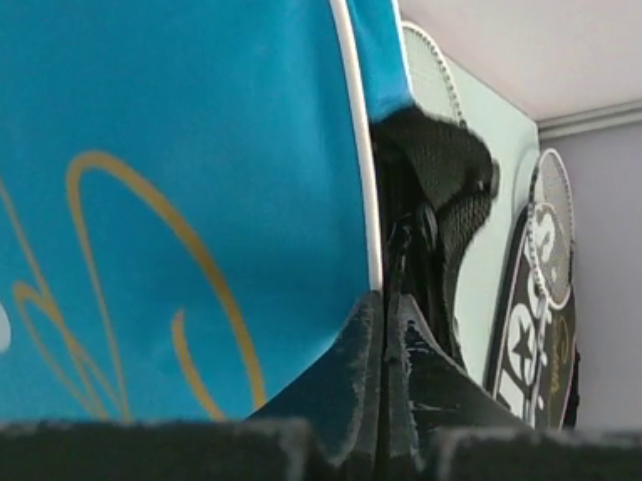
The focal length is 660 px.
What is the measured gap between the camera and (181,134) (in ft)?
0.52

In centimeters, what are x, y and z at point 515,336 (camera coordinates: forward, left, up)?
(76.2, -23.2, -11.4)

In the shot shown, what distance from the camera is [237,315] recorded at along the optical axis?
16.6 cm

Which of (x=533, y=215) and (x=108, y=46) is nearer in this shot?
(x=108, y=46)

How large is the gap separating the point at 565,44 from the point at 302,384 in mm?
734

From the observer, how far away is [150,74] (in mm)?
158

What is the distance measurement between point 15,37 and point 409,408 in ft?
0.47

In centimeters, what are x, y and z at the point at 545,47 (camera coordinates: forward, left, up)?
(73.2, -26.1, 22.4)

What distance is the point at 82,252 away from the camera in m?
0.19

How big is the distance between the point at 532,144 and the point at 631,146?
16.1 cm

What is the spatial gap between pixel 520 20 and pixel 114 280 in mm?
601

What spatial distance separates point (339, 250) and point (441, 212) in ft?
0.09

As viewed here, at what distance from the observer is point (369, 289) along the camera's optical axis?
0.487ft

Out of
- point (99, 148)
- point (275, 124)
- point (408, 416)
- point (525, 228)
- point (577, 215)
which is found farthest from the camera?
point (577, 215)

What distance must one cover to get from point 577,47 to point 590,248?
36.4 cm

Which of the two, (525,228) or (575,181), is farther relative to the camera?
(575,181)

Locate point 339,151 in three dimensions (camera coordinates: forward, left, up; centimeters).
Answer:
(14.3, -0.4, 1.9)

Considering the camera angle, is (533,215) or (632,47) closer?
(632,47)

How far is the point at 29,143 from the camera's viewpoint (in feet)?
0.59

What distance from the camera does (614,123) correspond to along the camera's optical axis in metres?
0.95

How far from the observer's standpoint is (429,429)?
74 millimetres

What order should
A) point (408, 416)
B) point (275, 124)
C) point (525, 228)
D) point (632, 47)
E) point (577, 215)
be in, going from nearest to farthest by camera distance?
point (408, 416) → point (275, 124) → point (632, 47) → point (525, 228) → point (577, 215)

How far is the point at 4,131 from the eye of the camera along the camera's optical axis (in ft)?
0.60
